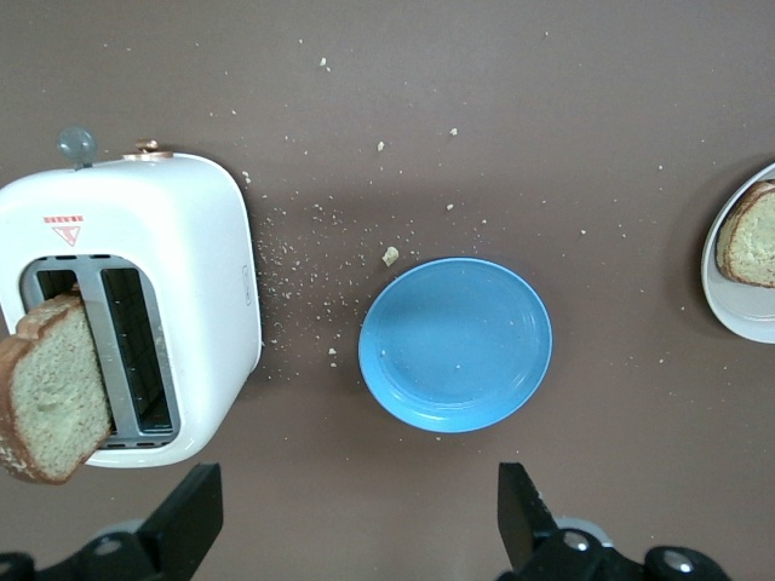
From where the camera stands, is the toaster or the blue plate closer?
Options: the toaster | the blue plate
the toaster

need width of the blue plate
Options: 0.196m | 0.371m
0.196m

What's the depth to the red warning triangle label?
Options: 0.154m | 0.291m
0.291m

